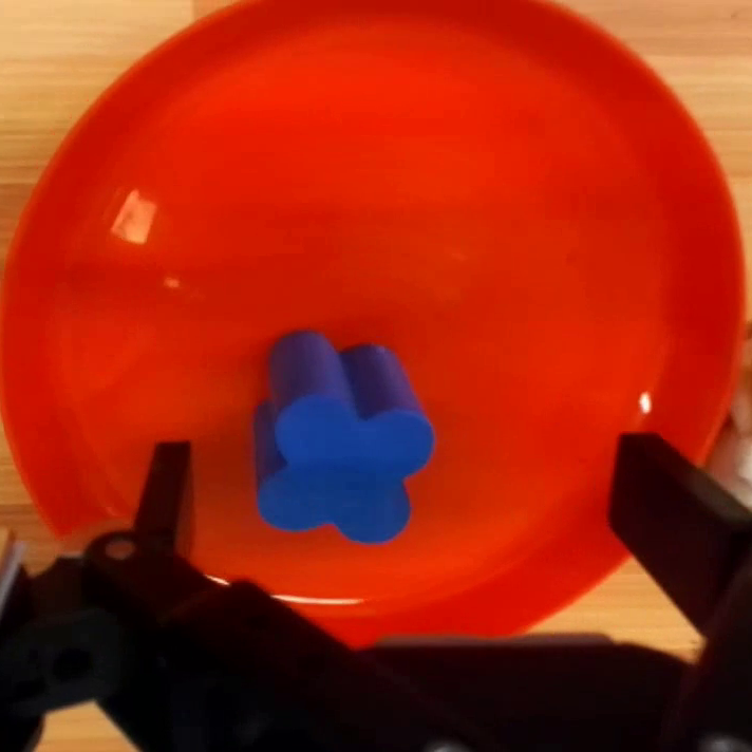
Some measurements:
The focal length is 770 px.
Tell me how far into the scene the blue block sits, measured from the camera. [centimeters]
About 19.5 centimetres.

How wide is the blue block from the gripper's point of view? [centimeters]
About 4.9 centimetres.

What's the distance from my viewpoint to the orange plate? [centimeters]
About 21.0 centimetres.

